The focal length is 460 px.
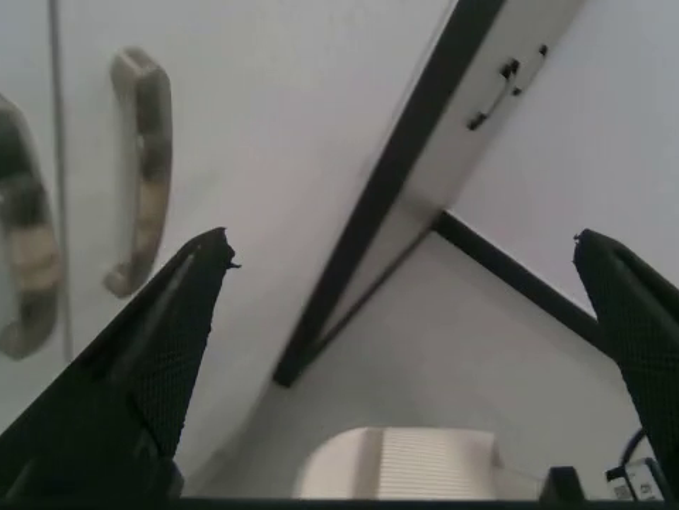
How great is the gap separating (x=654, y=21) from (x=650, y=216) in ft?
1.056

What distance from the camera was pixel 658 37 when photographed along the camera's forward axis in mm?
688

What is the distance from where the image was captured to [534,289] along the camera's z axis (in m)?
1.005

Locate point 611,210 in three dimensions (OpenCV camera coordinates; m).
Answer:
(0.502, -0.083, 0.825)

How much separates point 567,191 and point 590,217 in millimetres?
64

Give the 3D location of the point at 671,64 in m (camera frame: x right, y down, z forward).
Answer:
(0.519, -0.298, 0.692)

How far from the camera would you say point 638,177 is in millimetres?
786

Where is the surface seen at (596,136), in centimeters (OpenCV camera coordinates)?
(45.2, -20.9, 78.9)

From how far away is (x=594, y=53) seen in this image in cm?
74.0

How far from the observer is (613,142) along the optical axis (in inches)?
30.71

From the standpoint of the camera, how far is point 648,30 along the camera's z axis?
2.268 ft

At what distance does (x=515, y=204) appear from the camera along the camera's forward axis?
0.928 m

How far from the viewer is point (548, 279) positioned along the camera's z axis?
97.9cm

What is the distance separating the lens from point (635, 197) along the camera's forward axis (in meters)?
0.802
